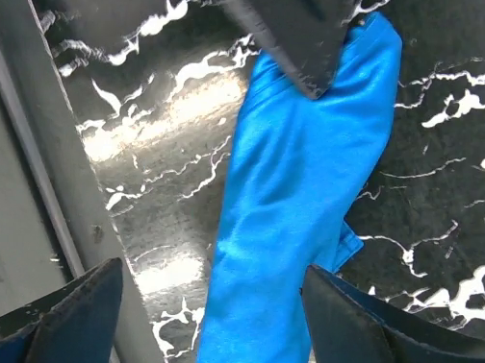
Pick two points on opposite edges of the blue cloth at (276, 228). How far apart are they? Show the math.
True size ≈ 7.3 cm
Endpoints: (222, 217), (359, 247)
Size in pixels = sqrt((359 - 222)^2 + (247 - 217)^2) = 140 px
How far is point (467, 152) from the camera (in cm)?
18.2
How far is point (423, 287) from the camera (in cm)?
19.3
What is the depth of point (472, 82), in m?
0.178
